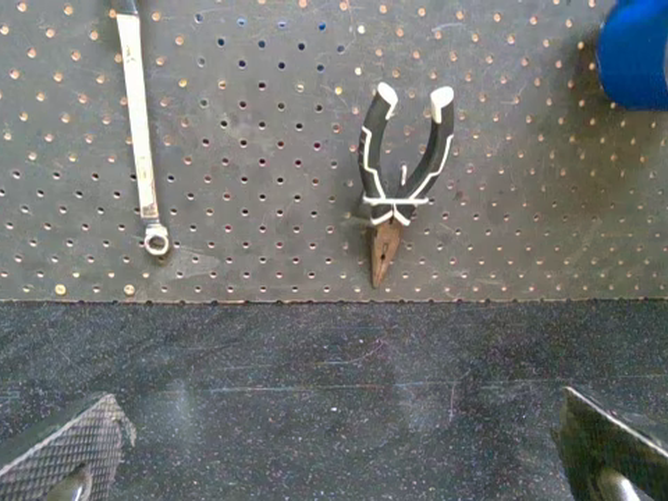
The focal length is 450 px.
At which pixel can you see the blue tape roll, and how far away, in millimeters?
[640,68], 289 millimeters

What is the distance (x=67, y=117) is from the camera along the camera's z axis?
0.30 meters

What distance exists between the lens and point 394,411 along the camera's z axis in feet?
0.95

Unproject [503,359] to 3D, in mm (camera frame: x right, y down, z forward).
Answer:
(127, 82, 339)

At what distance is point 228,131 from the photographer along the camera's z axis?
12.27 inches

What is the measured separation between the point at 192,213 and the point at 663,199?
1.259ft

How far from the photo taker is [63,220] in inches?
12.85

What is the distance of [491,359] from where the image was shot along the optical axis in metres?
0.34

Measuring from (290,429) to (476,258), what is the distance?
0.690 feet

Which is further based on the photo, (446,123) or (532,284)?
(532,284)

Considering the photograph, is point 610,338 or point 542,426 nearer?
point 542,426

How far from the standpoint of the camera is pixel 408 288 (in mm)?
387

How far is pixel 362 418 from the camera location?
282 mm

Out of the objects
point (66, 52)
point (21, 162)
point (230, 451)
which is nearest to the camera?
point (230, 451)

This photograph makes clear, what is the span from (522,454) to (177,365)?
0.23m

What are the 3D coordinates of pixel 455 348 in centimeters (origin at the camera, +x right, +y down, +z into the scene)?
(9.3, 7.5, 34.6)

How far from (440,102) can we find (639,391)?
9.80 inches

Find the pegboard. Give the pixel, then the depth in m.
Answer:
[267,166], 0.326 m

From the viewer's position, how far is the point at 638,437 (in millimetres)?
75
